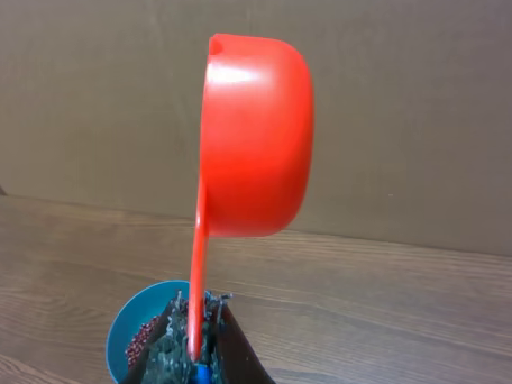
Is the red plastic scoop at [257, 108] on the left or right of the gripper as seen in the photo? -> right
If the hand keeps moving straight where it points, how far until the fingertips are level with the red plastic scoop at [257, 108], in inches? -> 0.8
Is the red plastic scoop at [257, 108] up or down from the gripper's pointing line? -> up
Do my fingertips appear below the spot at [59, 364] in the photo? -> no
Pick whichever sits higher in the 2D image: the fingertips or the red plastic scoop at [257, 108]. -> the red plastic scoop at [257, 108]
